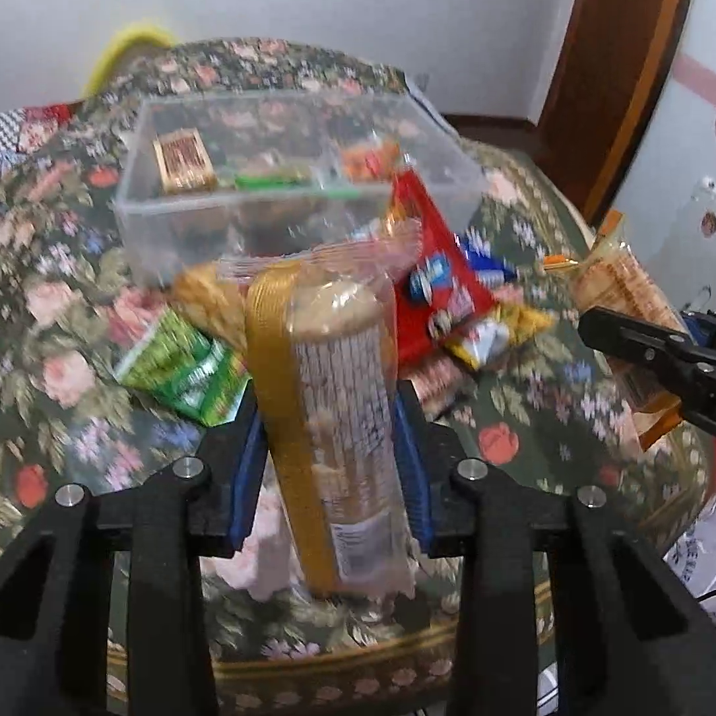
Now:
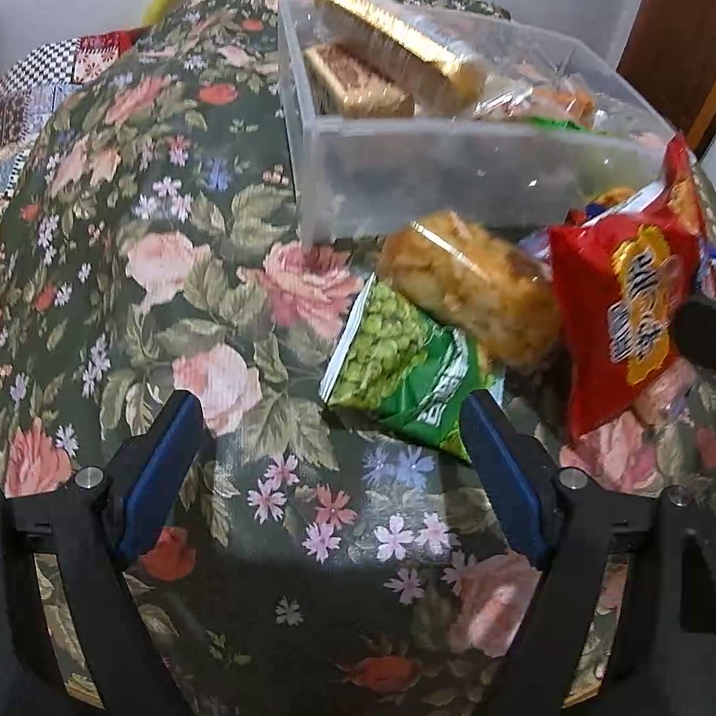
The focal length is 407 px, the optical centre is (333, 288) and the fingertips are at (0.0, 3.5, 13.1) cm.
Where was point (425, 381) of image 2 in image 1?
[186, 374]
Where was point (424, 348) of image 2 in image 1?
[191, 353]
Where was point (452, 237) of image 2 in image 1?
[213, 278]
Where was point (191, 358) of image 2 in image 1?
[55, 359]
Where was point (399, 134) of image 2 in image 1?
[187, 209]
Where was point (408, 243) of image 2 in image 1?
[184, 283]
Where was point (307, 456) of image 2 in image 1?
[115, 422]
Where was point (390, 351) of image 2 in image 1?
[163, 354]
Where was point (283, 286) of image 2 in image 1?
[121, 317]
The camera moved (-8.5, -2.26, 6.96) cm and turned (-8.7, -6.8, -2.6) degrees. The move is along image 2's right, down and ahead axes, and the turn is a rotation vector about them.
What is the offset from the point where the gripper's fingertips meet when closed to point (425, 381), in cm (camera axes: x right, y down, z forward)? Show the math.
Same point in image 1: (186, 374)
Lens distortion: too large to triangulate
Depth ~ 13.9 cm
Right of the camera ~ 3.3 cm
Down from the camera ~ 3.3 cm
From the fingertips = (right, down, depth) - fingertips = (3.3, 3.3, 13.9) - (0.0, 3.5, 13.1) = (3.3, -0.2, 0.8) cm
Between the fingers? maybe
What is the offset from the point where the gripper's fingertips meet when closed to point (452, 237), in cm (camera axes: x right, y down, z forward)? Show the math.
Same point in image 1: (213, 278)
Lens distortion: small
Corrected for the turn = (213, 278) rotated by (8.7, 6.8, 2.6) degrees = (264, 212)
Shift in x = 264 - 452 = -188 px
Pixels from centre = 264 - 333 = -69 px
Depth = (focal length * move right - pixels from centre * move ahead) / shift = (407 * (-8.5) - (-69) * 6.96) / (-188) = (-3459.5 - (-480.24)) / (-188) = -2979.26 / (-188) = 15.8 cm
Right of the camera ~ 4.8 cm
Down from the camera ~ -2.0 cm
From the fingertips = (right, down, depth) - fingertips = (4.8, -2.0, 15.8) - (0.0, 3.5, 13.1) = (4.8, -5.5, 2.7) cm
Between the fingers? no
